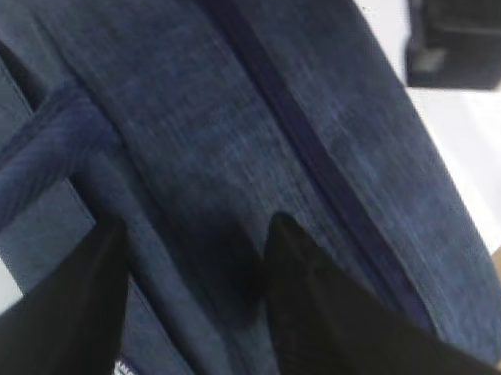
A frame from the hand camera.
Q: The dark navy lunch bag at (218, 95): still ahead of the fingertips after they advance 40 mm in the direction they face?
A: no
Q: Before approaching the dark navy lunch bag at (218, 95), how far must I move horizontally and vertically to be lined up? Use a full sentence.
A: Centering the claw on the dark navy lunch bag at (218, 95) means moving it 5 mm right and 37 mm up.
